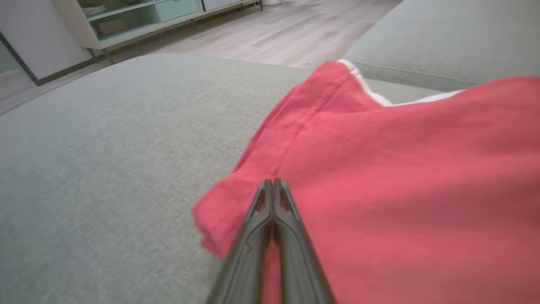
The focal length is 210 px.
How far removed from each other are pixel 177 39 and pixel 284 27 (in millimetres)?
1001

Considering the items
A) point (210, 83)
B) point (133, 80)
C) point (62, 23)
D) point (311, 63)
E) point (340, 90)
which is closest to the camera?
point (340, 90)

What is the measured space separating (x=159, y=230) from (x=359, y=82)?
153 millimetres

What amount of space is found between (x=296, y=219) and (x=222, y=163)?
0.095 meters

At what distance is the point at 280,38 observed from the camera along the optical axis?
165.5 cm

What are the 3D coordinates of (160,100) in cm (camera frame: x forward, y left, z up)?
(24.7, 13.2, 8.2)

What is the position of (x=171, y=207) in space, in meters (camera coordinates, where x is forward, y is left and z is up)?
(0.135, 0.065, -0.025)

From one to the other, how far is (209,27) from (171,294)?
2.632m

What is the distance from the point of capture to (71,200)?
0.153 metres

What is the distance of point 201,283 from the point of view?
10.2 cm

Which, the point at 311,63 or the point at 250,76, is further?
the point at 311,63

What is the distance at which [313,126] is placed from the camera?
115 millimetres

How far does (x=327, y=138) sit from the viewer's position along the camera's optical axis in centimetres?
11.1

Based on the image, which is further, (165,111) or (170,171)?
(165,111)

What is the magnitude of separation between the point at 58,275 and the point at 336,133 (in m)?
0.179

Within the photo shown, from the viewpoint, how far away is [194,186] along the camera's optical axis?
0.144 meters

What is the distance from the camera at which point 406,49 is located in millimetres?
377

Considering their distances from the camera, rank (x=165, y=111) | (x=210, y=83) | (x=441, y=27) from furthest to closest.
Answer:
1. (x=441, y=27)
2. (x=210, y=83)
3. (x=165, y=111)

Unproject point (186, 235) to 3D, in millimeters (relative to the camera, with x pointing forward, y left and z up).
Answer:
(120, 49, -39)

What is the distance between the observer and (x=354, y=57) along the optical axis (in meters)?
0.415

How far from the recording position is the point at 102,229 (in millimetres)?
131

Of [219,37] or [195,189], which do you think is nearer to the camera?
[195,189]

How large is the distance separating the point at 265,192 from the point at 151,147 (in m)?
0.140
